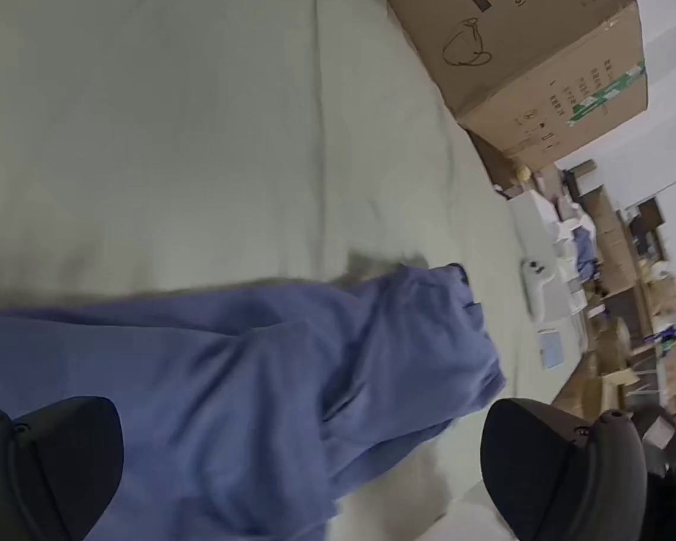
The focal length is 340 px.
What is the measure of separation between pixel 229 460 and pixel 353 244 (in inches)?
7.83

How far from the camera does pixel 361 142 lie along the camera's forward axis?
0.36 m

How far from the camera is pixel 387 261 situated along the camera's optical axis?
320 millimetres

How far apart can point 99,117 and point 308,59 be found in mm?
270

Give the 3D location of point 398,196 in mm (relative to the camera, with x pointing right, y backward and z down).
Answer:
(70, -374, -83)

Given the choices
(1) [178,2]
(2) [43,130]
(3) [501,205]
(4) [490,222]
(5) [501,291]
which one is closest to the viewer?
(2) [43,130]

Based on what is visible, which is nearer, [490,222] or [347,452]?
[347,452]

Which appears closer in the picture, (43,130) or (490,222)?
(43,130)

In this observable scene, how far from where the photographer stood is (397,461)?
0.764ft

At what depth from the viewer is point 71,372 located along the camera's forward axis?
12.5cm

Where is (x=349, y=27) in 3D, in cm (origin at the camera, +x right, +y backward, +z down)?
(2.8, -47.9, -41.2)

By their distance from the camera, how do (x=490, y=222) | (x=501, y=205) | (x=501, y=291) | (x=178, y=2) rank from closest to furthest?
1. (x=178, y=2)
2. (x=501, y=291)
3. (x=490, y=222)
4. (x=501, y=205)

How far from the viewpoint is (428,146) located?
0.49m

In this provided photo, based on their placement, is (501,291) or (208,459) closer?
(208,459)

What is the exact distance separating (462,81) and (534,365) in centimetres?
59.2

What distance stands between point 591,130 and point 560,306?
0.58 metres

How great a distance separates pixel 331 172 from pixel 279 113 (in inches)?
2.95

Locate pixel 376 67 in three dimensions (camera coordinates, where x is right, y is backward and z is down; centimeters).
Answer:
(6.8, -47.7, -32.3)

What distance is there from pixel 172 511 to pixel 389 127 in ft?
1.50

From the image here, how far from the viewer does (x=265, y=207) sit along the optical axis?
0.804 feet

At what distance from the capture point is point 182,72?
0.23 meters

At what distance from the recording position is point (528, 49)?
0.52 metres

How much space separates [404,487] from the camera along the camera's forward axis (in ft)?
0.82
